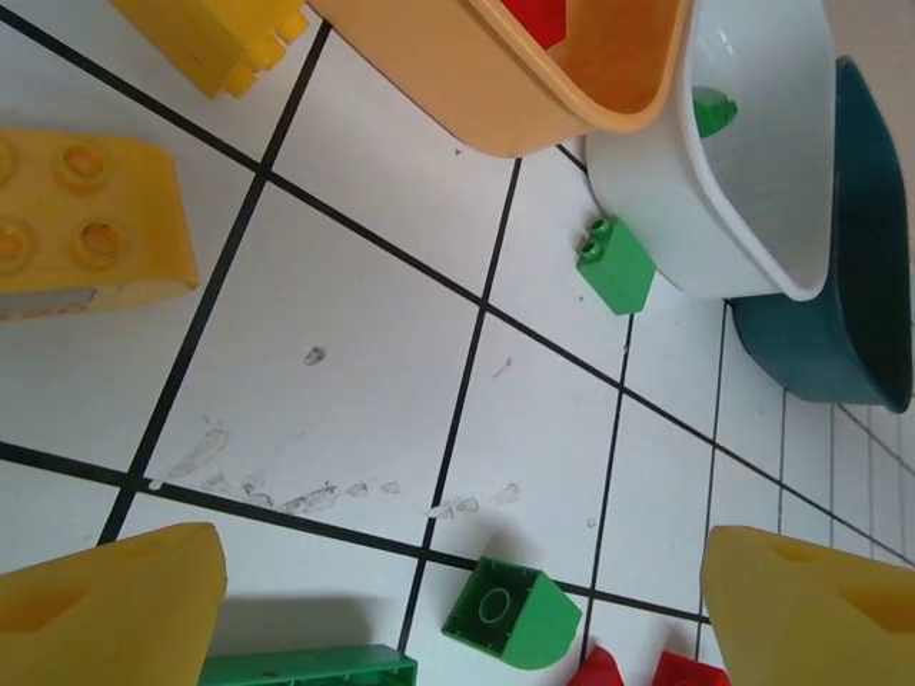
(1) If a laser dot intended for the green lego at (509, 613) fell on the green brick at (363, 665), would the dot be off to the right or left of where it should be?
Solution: Left.
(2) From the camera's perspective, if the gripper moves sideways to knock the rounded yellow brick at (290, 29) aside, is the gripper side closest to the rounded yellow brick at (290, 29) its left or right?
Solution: Left.
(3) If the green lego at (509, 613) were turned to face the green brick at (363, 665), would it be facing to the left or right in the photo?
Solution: Left.
